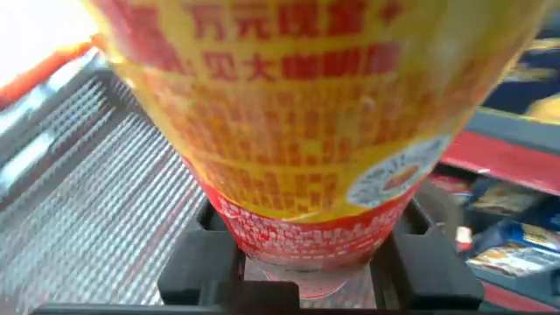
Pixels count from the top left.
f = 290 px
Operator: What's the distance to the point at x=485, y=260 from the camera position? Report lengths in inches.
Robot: approx. 24.3 inches
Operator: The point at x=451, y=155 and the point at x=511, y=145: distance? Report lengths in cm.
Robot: approx. 6.1 centimetres
